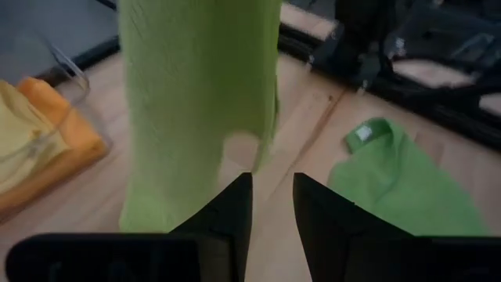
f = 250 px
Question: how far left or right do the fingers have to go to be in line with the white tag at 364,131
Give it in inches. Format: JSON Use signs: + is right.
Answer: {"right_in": 6.4}

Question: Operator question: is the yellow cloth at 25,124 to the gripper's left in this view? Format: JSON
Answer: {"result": true}

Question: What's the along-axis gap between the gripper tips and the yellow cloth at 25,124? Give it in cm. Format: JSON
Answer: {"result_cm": 19.8}

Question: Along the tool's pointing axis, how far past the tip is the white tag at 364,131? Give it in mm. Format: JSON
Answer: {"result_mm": 282}

